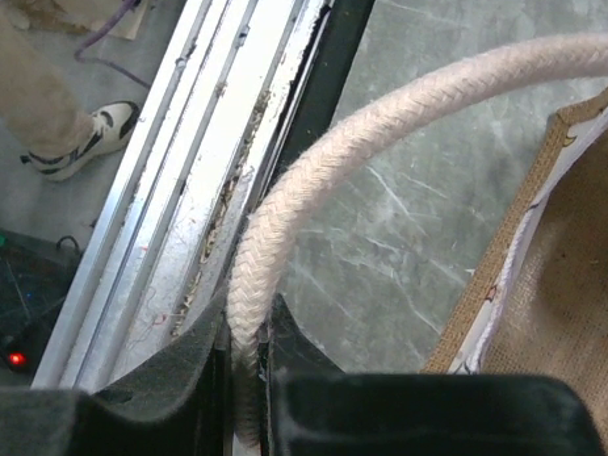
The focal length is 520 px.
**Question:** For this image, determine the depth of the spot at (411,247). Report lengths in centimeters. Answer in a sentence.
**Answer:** The spot at (411,247) sits 29.9 centimetres from the camera.

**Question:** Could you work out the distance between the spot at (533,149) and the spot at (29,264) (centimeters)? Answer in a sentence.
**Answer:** The spot at (533,149) and the spot at (29,264) are 73.0 centimetres apart.

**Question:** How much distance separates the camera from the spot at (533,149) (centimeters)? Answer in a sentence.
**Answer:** Seen from the camera, the spot at (533,149) lies at a depth of 30.1 centimetres.

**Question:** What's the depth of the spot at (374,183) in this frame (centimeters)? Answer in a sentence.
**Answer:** The camera sees the spot at (374,183) at a depth of 30.8 centimetres.

